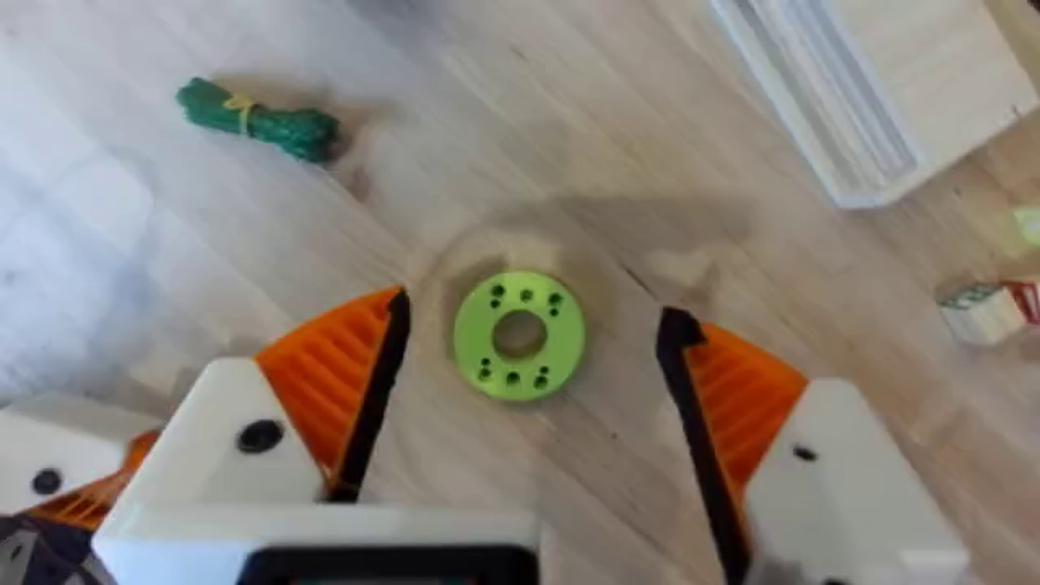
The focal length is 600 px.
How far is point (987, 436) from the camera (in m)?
0.43
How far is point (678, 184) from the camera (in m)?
0.41
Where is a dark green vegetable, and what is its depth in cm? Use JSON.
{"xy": [257, 119], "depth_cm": 38.4}
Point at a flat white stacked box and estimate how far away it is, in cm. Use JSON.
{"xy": [829, 98], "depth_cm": 39.0}
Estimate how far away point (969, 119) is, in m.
0.36
